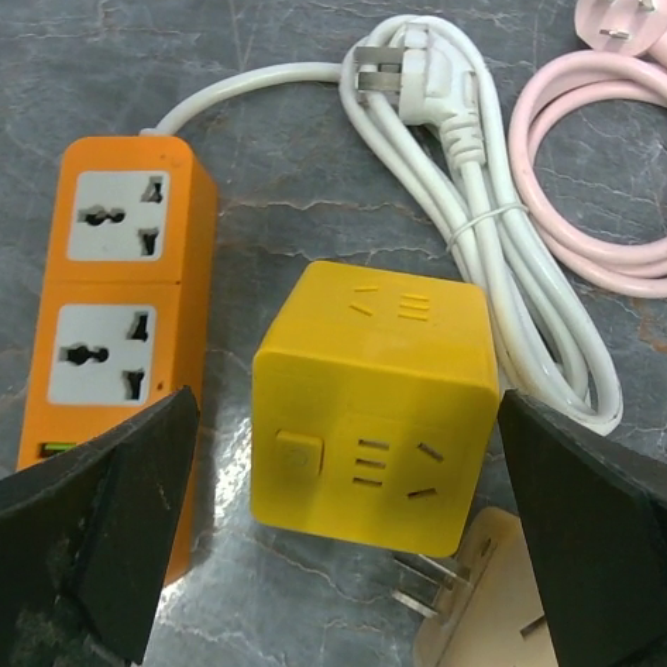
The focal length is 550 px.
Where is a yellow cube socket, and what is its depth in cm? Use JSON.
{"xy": [375, 388], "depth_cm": 12.9}
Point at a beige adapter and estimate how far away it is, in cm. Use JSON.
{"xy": [485, 621], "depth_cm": 13.9}
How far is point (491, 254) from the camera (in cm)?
18.4
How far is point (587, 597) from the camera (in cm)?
9.4
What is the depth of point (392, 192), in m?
0.22
